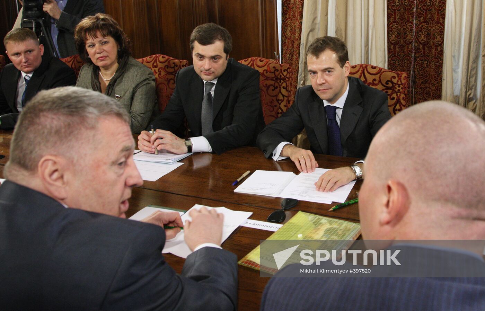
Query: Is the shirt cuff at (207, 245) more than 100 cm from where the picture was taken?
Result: Yes
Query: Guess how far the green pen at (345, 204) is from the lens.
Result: ~209 cm
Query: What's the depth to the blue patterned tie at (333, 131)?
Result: ~284 cm
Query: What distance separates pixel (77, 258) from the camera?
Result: ~152 cm
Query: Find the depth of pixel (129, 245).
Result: ~154 cm
